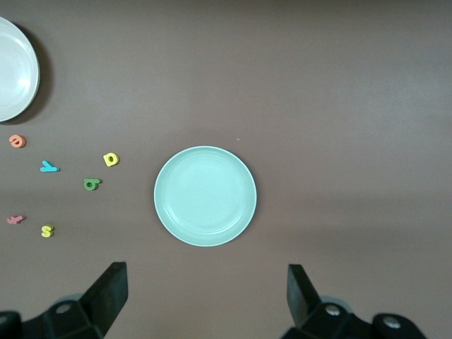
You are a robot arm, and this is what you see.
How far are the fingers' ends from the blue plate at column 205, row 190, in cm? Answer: 38.5
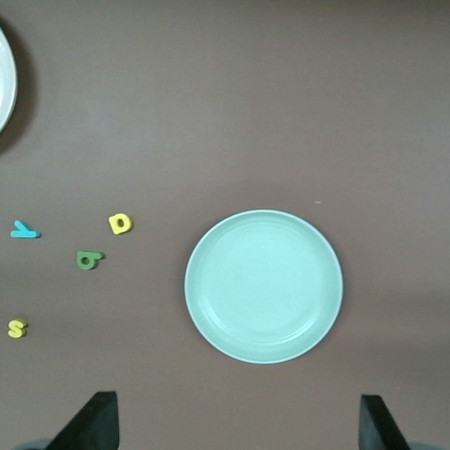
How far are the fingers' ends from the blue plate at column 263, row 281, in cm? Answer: 37.5
